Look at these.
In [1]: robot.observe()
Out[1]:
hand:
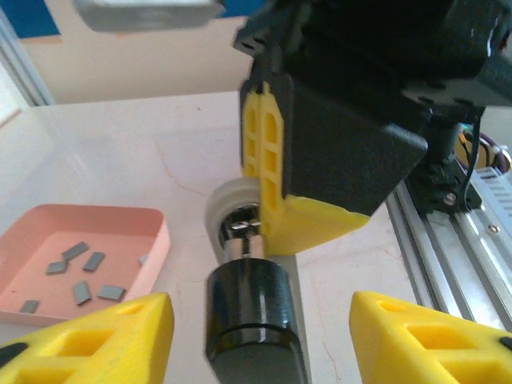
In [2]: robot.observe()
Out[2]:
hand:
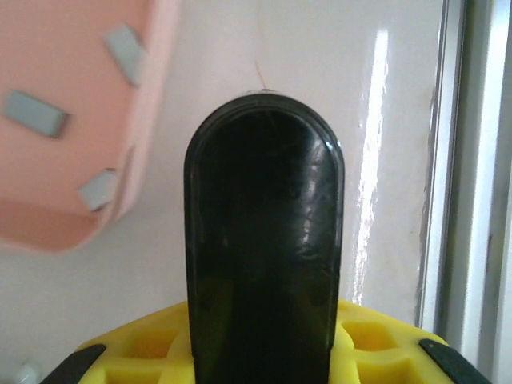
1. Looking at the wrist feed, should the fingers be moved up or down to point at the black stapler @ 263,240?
Shift up.
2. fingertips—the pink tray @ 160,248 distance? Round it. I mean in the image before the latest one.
roughly 25 cm
